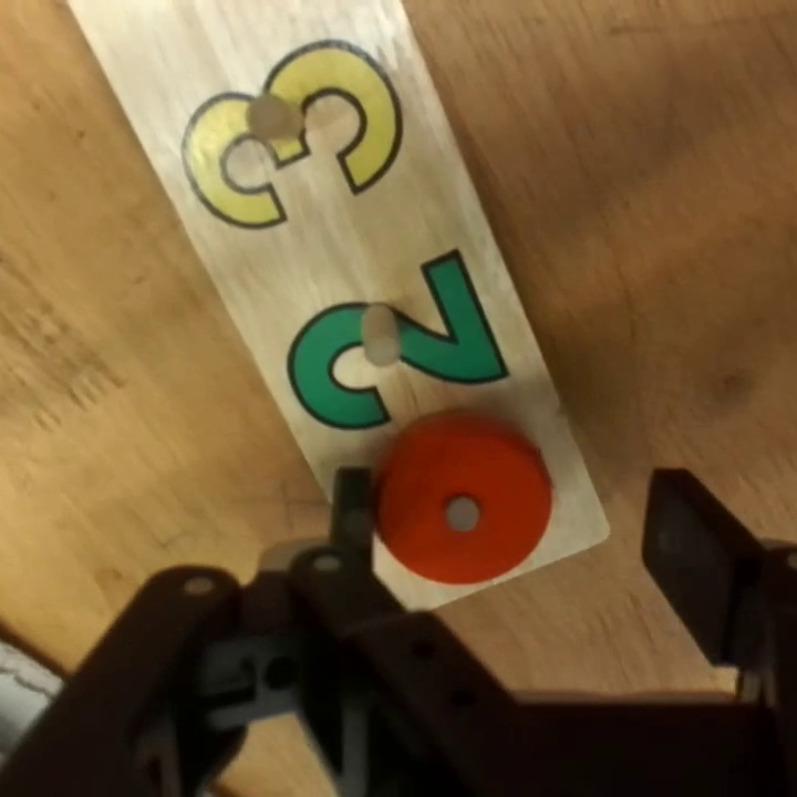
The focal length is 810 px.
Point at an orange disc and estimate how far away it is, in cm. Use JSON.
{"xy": [464, 479], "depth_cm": 16.0}
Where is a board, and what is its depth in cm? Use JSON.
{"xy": [331, 208], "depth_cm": 16.4}
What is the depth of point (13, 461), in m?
0.183
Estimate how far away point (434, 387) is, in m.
0.175
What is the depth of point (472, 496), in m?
0.161
